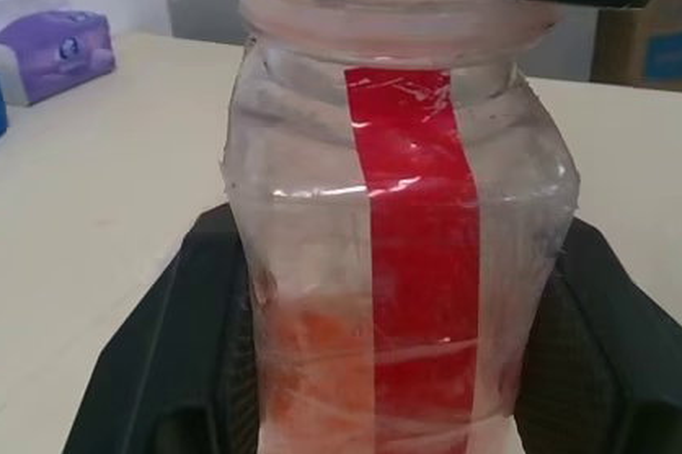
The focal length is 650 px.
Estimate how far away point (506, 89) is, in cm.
6.9
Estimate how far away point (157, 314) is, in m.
0.066
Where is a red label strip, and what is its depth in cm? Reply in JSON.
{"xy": [420, 178], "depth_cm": 6.1}
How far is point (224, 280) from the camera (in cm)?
6.9
